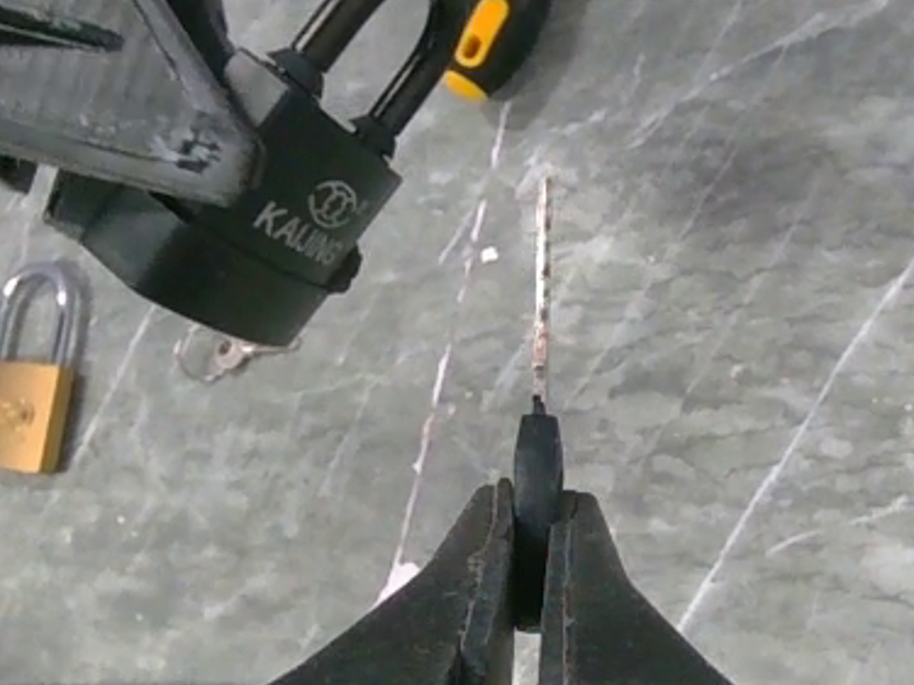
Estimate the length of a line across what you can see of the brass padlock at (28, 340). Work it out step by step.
Actual size ≈ 10.4 cm
Opposite edges: (2, 469), (44, 263)
Apparent size = √((44 − 2)² + (469 − 263)²) = 210 px
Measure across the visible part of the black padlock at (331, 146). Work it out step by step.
Actual size ≈ 8.2 cm
Opposite edges: (133, 289), (450, 61)
Apparent size = √((450 − 133)² + (289 − 61)²) = 390 px
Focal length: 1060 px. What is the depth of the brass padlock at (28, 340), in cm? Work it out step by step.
Distance from the camera = focal length × actual size / apparent size = 1060 × 10.4 / 210 = 52.5 cm
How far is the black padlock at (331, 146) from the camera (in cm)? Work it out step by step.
Distance from the camera = focal length × actual size / apparent size = 1060 × 8.2 / 390 = 22.3 cm
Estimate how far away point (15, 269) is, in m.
0.53
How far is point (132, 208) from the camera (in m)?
0.19
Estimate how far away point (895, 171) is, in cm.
34.1
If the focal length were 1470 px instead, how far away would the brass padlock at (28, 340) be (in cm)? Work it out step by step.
Distance from the camera = focal length × actual size / apparent size = 1470 × 10.4 / 210 = 72.8 cm
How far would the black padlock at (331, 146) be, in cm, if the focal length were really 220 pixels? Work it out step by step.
Distance from the camera = focal length × actual size / apparent size = 220 × 8.2 / 390 = 4.6 cm
